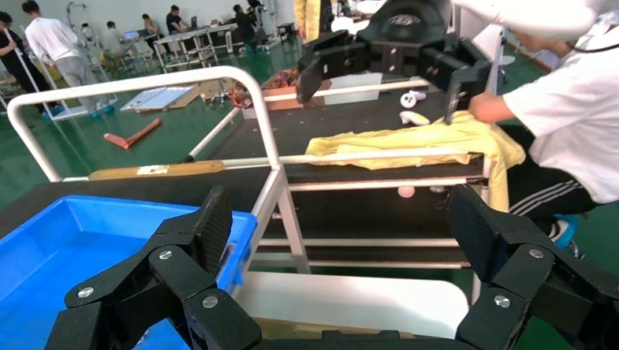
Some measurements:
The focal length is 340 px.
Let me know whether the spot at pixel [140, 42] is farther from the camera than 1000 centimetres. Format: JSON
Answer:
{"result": false}
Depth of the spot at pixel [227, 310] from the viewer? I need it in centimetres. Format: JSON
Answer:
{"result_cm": 8.4}
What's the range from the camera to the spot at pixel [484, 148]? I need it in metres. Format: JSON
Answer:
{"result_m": 1.021}
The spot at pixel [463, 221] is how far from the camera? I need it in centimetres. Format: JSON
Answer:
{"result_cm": 14.4}
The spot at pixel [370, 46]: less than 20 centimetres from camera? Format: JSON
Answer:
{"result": false}
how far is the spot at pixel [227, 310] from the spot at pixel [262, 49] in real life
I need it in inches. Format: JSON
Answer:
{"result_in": 242.9}
